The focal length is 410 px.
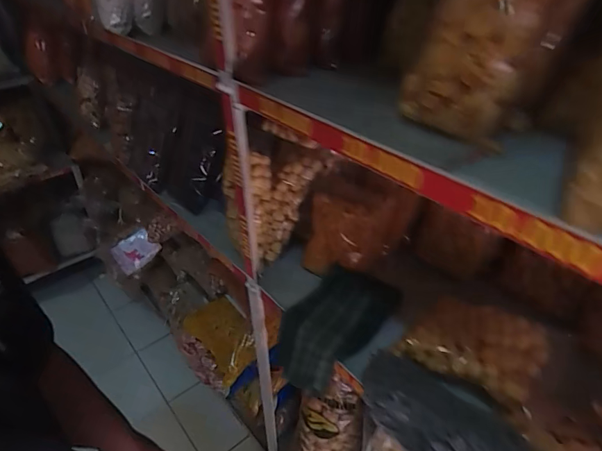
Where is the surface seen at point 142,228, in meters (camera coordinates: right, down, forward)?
(-0.503, 0.010, 1.318)

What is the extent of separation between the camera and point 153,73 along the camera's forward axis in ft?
3.39

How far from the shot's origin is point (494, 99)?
361 millimetres

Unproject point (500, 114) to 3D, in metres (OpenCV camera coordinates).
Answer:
(0.187, -0.104, 0.379)

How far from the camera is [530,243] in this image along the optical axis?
0.28 meters

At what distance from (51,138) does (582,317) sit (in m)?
1.83

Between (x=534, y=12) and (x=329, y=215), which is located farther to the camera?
(x=329, y=215)

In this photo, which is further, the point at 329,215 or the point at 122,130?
the point at 122,130

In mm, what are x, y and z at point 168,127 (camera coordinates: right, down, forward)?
(-312, -231, 975)

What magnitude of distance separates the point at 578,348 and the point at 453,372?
17.6 cm

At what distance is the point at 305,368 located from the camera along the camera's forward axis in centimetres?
59.2

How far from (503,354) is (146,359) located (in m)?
1.46

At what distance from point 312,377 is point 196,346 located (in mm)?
655

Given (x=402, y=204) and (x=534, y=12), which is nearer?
(x=534, y=12)

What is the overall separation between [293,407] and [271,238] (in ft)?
1.99

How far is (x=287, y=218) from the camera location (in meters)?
0.75

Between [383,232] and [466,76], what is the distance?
1.271ft

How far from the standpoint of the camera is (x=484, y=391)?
20.16 inches

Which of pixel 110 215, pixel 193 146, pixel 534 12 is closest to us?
pixel 534 12

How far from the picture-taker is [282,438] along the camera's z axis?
112.1cm

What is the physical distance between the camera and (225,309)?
41.22 inches

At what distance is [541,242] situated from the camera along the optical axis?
0.903ft

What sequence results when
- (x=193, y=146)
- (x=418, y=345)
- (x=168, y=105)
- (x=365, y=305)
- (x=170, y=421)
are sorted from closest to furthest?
(x=418, y=345), (x=365, y=305), (x=193, y=146), (x=168, y=105), (x=170, y=421)
